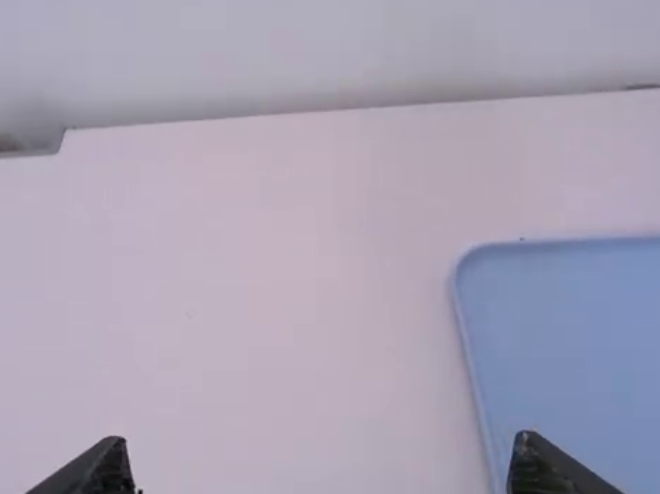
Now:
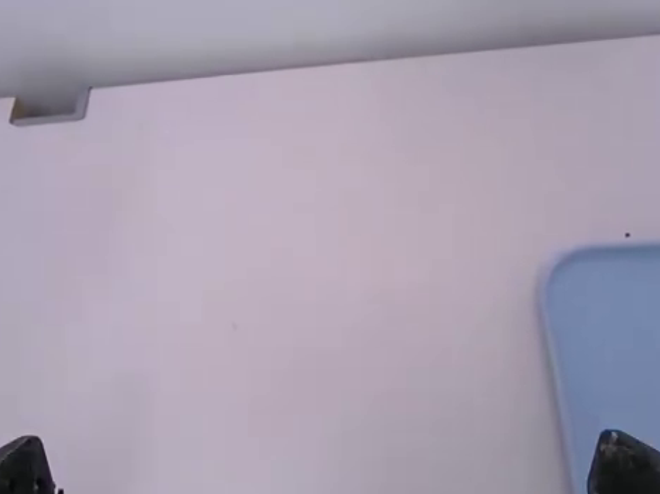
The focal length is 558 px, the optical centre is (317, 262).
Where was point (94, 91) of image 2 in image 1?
[68, 132]
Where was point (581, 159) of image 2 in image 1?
[483, 180]
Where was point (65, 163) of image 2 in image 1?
[41, 183]
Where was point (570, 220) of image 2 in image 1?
[475, 225]
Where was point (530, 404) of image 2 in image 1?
[446, 365]
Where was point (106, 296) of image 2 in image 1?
[73, 289]
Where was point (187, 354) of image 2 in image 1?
[146, 334]
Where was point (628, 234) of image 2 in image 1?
[522, 238]
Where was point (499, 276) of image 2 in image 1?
[418, 268]
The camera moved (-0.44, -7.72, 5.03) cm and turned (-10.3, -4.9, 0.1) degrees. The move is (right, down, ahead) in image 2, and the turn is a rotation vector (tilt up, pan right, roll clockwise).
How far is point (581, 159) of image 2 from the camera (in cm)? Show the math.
Match in image 1: (483, 180)
Lens distortion: small
With the camera's turn undone = (483, 180) rotated by (10.3, 4.9, -0.1) degrees = (545, 69)
Disparity in y = 69 − 159 = -90 px
Pixels from centre = 69 − 262 = -193 px
Depth = (focal length × move down − pixels from centre × move ahead) ÷ disparity = (558 × (-7.72) − (-193) × 5.03) ÷ (-90) = (-4307.76 − (-970.79)) ÷ (-90) = -3336.97 ÷ (-90) = 37.1 cm
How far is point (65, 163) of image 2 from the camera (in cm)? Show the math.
Match in image 1: (41, 183)
Lens distortion: small
With the camera's turn undone = (41, 183) rotated by (10.3, 4.9, -0.1) degrees = (88, 82)
Disparity in y = 82 − 163 = -81 px
Pixels from centre = 82 − 262 = -180 px
Depth = (focal length × move down − pixels from centre × move ahead) ÷ disparity = (558 × (-7.72) − (-180) × 5.03) ÷ (-81) = (-4307.76 − (-905.4)) ÷ (-81) = -3402.36 ÷ (-81) = 42.0 cm
